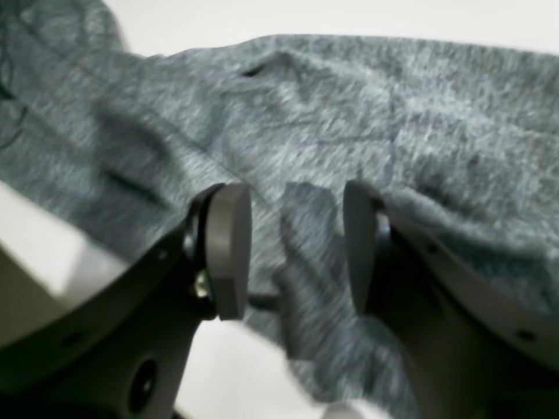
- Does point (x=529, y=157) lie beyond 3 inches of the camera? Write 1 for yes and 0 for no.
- 1
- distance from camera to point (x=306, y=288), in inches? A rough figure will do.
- Around 6 inches
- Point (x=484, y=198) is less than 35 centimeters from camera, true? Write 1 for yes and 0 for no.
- 1
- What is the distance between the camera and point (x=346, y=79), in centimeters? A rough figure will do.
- Around 17 centimeters
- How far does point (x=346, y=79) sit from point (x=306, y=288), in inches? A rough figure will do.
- Around 4 inches
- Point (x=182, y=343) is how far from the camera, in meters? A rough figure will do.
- Around 0.08 meters
